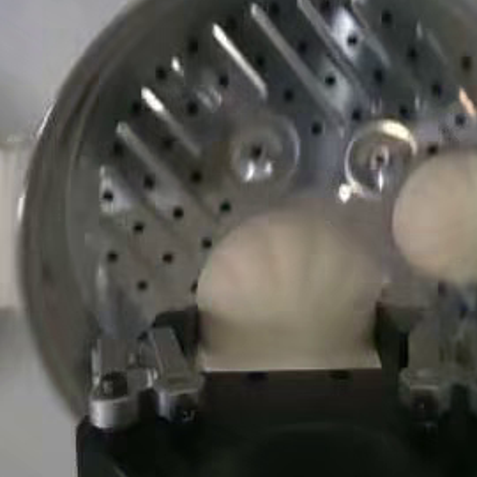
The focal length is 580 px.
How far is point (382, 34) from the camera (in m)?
0.328
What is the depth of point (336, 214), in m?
0.352
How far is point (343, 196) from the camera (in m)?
0.349
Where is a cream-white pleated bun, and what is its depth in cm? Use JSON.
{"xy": [458, 205], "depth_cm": 32.2}
